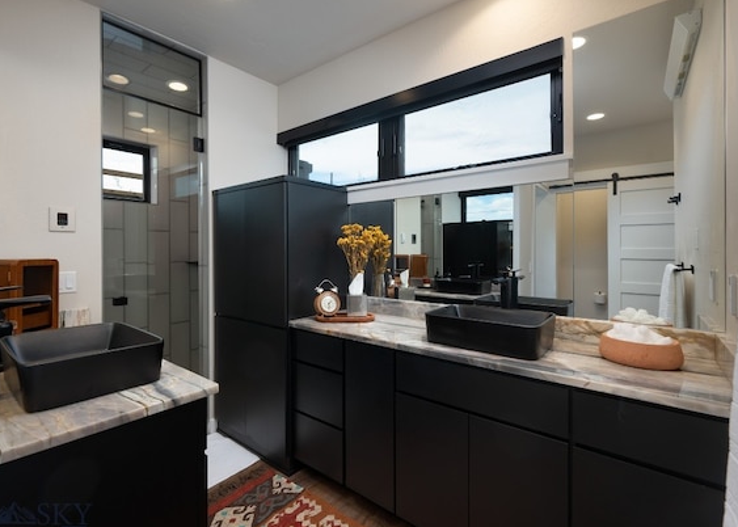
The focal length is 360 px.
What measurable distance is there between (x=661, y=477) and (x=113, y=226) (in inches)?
114

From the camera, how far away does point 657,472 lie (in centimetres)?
117

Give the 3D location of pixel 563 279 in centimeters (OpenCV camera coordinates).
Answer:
(99, 8, 189)

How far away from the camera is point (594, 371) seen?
4.47ft

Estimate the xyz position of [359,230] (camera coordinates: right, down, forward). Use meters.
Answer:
(-0.07, -0.23, 2.39)

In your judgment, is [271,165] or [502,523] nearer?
[502,523]

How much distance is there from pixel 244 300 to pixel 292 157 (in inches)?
55.7

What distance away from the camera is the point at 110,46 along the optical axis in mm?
2142

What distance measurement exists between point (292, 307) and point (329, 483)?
3.42ft

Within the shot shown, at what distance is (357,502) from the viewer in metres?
1.98

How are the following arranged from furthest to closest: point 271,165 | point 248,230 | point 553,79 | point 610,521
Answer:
point 271,165
point 248,230
point 553,79
point 610,521

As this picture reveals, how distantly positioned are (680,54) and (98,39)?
119 inches

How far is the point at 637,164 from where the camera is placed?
5.48 feet

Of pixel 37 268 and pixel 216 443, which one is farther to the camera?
pixel 216 443

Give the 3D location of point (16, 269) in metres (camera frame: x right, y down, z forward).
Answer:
(-1.54, 0.02, 1.49)

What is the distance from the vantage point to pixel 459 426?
1554 mm

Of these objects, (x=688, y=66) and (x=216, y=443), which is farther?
(x=216, y=443)

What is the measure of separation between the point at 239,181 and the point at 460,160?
1.70 m

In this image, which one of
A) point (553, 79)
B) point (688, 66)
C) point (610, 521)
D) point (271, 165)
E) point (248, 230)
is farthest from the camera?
point (271, 165)

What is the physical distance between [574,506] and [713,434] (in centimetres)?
49

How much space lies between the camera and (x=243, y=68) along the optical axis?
2.75 metres

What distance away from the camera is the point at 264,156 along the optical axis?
296 centimetres

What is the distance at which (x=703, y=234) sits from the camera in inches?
58.7
